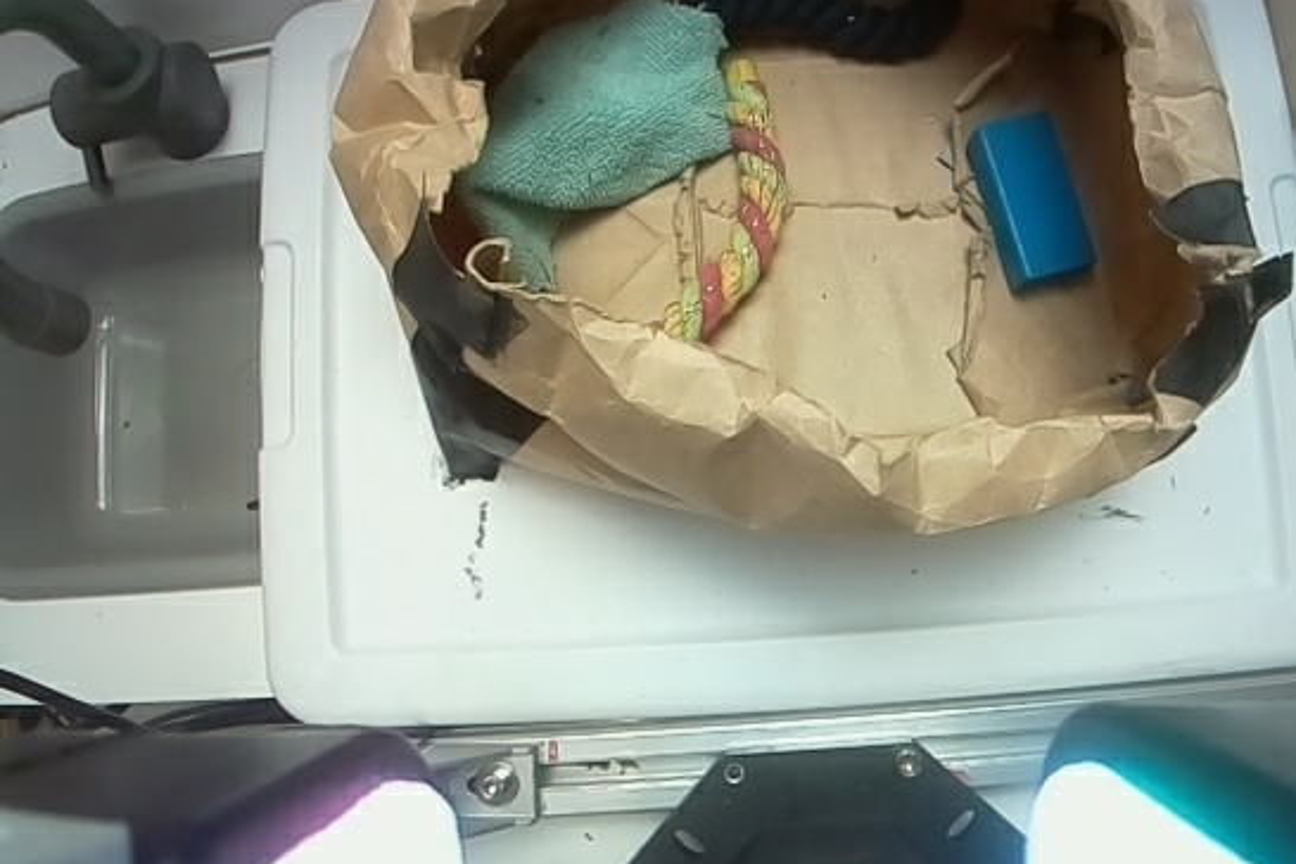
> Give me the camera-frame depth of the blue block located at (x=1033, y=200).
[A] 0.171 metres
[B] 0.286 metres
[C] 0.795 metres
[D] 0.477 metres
B
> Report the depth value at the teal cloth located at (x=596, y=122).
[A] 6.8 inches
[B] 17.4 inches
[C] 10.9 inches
C
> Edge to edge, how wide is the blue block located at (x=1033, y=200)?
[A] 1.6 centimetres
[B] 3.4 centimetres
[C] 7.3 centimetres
B
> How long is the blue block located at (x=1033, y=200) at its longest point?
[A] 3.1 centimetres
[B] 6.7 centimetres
B
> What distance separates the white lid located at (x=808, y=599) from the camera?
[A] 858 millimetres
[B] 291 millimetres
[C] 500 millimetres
B
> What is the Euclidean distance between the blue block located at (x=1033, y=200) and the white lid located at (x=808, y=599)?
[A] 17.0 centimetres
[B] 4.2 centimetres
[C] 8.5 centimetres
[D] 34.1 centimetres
A
